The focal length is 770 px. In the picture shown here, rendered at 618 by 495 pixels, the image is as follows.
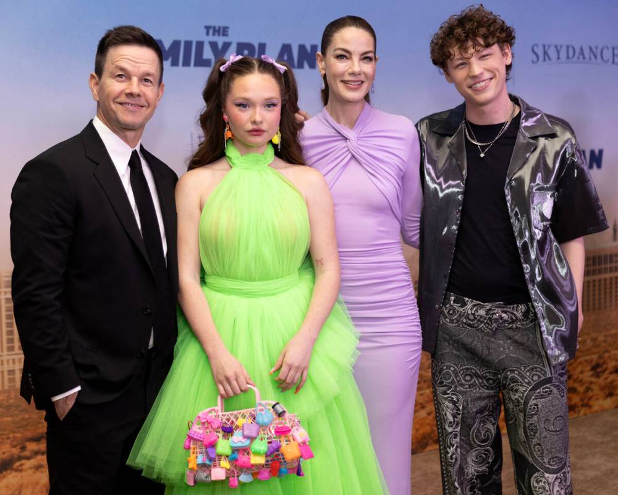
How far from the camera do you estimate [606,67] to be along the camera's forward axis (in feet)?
15.2

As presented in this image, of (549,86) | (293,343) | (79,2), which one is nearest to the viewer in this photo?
(293,343)

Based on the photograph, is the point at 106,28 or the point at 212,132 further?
the point at 106,28

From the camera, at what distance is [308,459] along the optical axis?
84.4 inches

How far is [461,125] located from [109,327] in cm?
135

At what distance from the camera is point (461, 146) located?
2584mm

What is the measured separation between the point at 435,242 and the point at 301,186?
54 cm

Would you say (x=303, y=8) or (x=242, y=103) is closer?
(x=242, y=103)

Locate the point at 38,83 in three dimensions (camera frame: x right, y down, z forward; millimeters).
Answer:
(-1141, -688, 3250)

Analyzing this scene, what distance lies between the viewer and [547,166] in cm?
251

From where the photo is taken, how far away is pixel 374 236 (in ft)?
8.47

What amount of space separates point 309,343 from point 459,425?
29.1 inches

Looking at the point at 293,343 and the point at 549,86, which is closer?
the point at 293,343

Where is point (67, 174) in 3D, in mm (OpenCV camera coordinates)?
(-627, -190, 2000)

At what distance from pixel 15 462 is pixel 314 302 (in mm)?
1994

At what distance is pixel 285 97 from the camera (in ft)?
7.82

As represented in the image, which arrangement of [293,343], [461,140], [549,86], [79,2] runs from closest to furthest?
1. [293,343]
2. [461,140]
3. [79,2]
4. [549,86]

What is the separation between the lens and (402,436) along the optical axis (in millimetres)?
2631

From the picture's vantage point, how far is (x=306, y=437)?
204 cm

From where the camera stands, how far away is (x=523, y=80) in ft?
14.3

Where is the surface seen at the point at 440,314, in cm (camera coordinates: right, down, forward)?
(44, 22, 261)

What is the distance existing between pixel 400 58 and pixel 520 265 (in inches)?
72.4

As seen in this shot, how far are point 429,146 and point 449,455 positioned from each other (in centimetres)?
107
